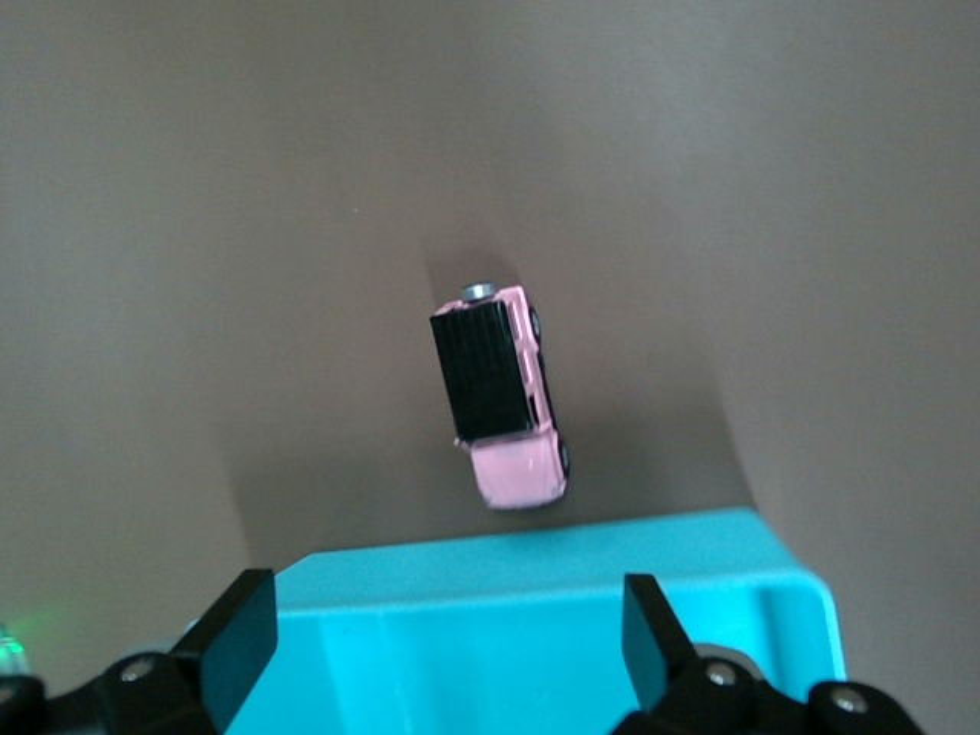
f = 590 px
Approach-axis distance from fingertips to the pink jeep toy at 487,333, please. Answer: Roughly 15.7 cm.
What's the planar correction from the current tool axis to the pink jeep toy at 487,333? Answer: Right: 0.9 cm; up: 6.1 cm.
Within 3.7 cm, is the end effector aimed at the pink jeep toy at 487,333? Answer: No
